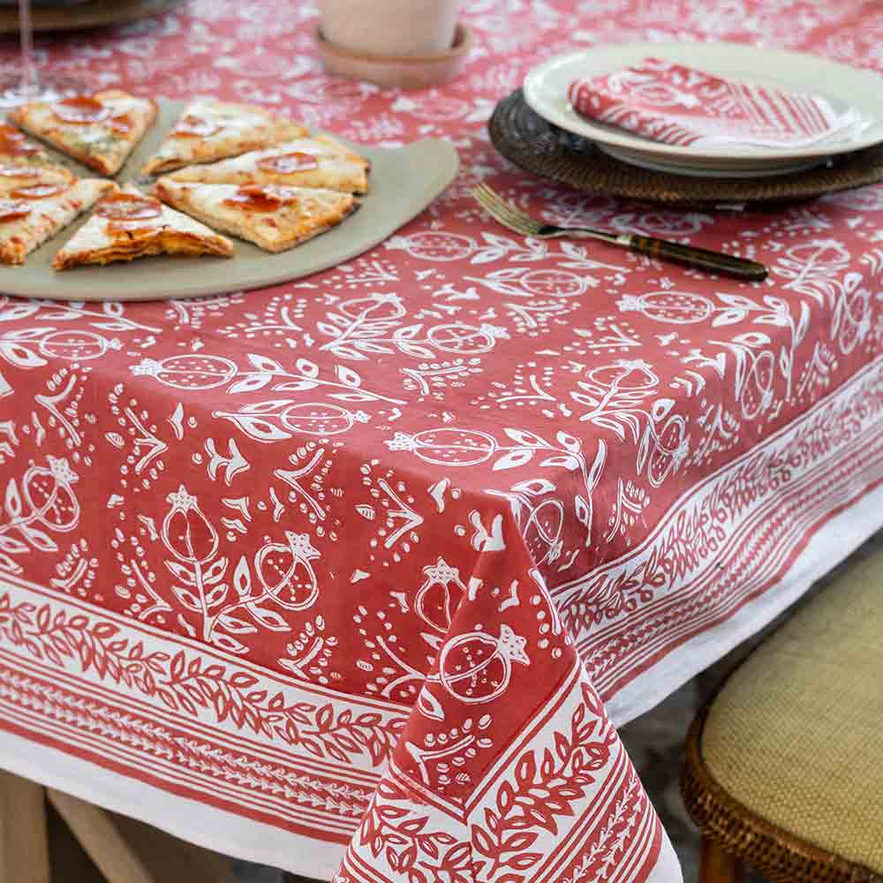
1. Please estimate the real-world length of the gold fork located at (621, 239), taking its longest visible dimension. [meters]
About 0.19 m.
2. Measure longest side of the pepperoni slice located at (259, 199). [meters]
About 0.05 m.
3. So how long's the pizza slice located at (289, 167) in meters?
About 0.14 m.
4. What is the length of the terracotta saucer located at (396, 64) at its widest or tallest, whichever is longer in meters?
About 0.11 m.
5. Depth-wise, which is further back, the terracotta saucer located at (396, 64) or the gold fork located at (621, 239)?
The terracotta saucer.
